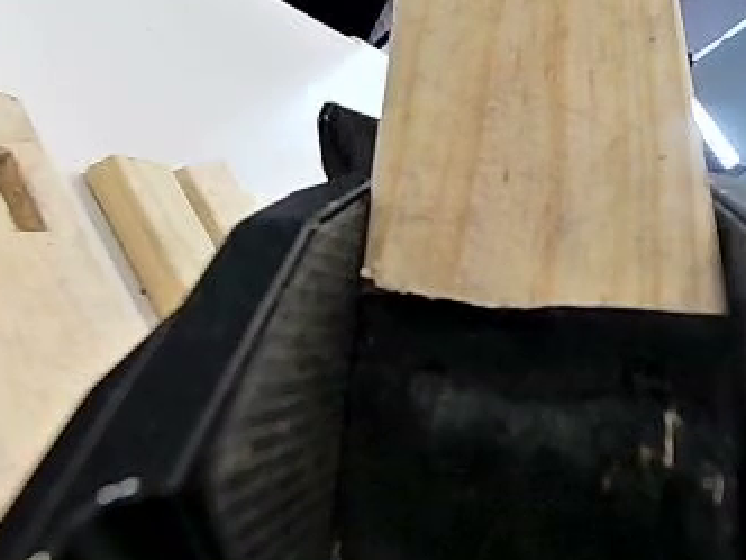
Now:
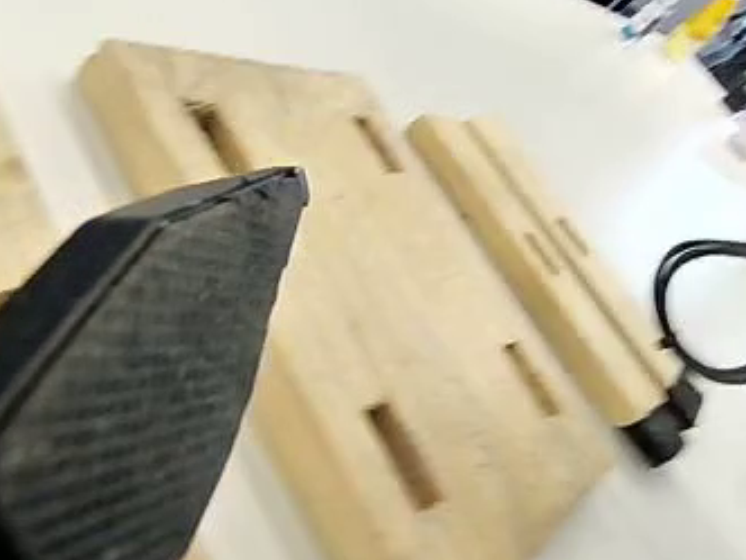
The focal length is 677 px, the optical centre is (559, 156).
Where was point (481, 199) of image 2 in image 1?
[174, 267]
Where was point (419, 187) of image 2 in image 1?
[67, 253]
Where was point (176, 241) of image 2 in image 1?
on the gripper
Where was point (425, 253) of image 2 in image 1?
[52, 345]
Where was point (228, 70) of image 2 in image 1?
out of view
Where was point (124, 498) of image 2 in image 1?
on the gripper
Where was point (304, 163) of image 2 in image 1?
out of view
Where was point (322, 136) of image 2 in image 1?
out of view
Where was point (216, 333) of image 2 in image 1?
on the gripper
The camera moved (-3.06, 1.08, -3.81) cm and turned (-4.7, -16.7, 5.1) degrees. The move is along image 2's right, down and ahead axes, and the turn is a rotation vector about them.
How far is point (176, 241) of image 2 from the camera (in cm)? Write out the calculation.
Same point in image 1: it moves with the camera, so can't triangulate
Depth by eye ≈ 6.8 cm
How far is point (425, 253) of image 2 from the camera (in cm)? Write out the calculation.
Same point in image 1: (52, 345)
Lens distortion: small
Without the rotation = (52, 345) rotated by (4.7, 16.7, -5.1) degrees = (330, 293)
Disparity in x = 330 - 425 = -95 px
Pixels from centre = 330 - 559 = -229 px
Depth = (focal length × move right - pixels from centre × move ahead) / disparity = (677 × (-3.06) - (-229) × (-3.81)) / (-95) = (-2071.62 - 872.49) / (-95) = -2944.11 / (-95) = 31.0 cm
